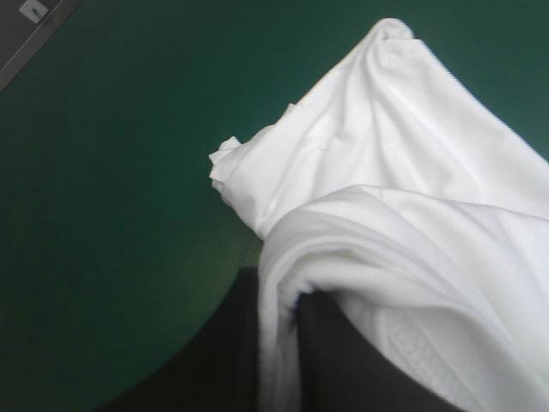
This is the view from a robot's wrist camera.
### Which is the more faraway one, the spot at pixel (245, 103) or the spot at pixel (190, 327)? Answer in a sentence.
Of the spot at pixel (245, 103) and the spot at pixel (190, 327), the more remote from the camera is the spot at pixel (245, 103).

### delta depth the spot at pixel (43, 93) vs the spot at pixel (469, 262)? Answer in a sentence.
The additional distance from the camera to the spot at pixel (43, 93), beyond the spot at pixel (469, 262), is 293 millimetres.

### Estimate the distance between the camera and the teal-green cover at (111, 215). Answer in a sentence.
Looking through the camera, the teal-green cover at (111, 215) is about 400 millimetres away.

### depth from camera for the spot at pixel (348, 82)
Answer in a sentence.
From the lens, the spot at pixel (348, 82) is about 316 millimetres away.

### i need the depth for the spot at pixel (350, 29)
Answer in a sentence.
By my estimate, the spot at pixel (350, 29) is 374 millimetres from the camera.

### Need depth of the spot at pixel (186, 130) from the camera. Answer in a sentence.
The camera sees the spot at pixel (186, 130) at a depth of 402 millimetres.

